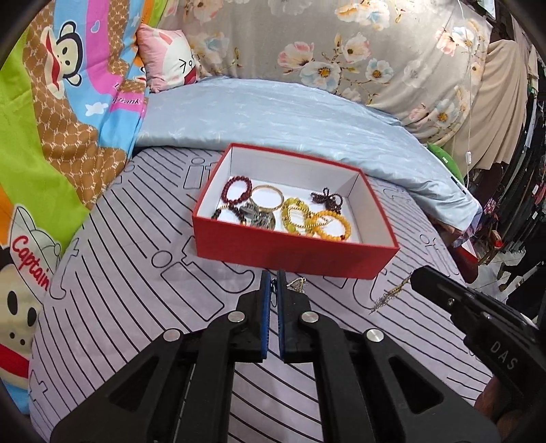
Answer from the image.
Q1. Which is at a greater distance from the camera, the surface at 412,187 or the surface at 115,177? Tell me briefly.
A1. the surface at 412,187

Q2. Which is at a greater distance from the camera, the surface at 236,102 or the surface at 414,245? Tell me briefly.
A2. the surface at 236,102

Q3. Which is at a greater distance from the camera, the surface at 164,76 or the surface at 204,178? Tell me briefly.
A3. the surface at 164,76

Q4. what is distance of the surface at 367,188 to the camera
Round it. Tell me briefly.
A4. Estimated at 31cm.

